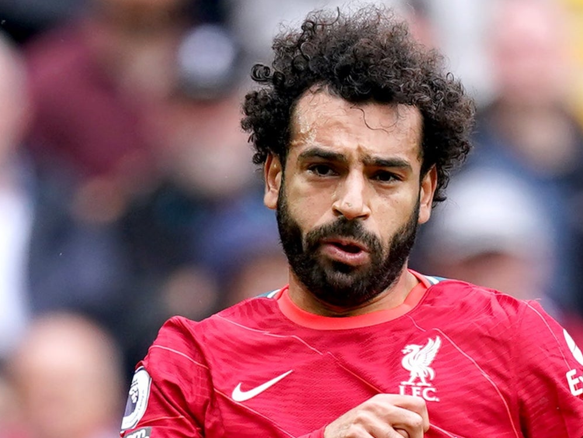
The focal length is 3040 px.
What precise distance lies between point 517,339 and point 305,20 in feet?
3.14

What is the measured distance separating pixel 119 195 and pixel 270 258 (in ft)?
2.69

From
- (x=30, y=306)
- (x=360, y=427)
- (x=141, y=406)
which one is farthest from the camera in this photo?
(x=30, y=306)

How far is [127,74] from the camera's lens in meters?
13.4

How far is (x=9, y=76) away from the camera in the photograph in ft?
43.0

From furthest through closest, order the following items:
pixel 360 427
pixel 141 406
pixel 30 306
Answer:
pixel 30 306, pixel 141 406, pixel 360 427

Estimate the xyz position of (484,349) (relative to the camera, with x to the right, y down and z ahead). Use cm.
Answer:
(38, 26, 601)

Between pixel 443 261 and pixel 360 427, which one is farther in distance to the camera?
pixel 443 261

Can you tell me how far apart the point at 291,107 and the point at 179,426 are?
775mm

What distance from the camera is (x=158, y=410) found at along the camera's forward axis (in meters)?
5.92

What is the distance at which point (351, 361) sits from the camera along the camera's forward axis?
5.94 meters

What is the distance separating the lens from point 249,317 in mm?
6259

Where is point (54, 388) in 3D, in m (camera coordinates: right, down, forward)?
(-0.97, 0.69, 12.48)

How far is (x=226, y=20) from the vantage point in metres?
13.9

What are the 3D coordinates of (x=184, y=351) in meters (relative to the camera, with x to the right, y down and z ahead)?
(-0.21, 0.26, 6.10)

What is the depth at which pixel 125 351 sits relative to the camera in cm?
1263

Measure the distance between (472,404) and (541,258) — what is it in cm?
769

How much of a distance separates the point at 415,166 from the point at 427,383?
1.56ft

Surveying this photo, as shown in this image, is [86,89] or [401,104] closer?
[401,104]

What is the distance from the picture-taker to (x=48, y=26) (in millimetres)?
13480

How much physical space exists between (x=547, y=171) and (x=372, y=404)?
29.0 ft

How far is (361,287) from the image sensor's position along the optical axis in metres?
5.99
